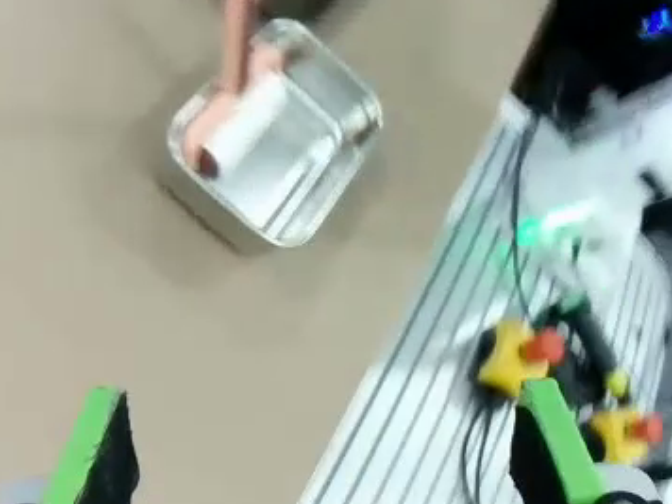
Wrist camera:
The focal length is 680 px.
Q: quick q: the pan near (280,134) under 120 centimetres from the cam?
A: yes
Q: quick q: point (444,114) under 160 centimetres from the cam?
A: yes
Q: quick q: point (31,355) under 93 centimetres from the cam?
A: yes
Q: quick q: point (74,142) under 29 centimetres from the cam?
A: no
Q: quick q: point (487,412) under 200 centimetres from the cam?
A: yes
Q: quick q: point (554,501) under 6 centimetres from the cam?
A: no
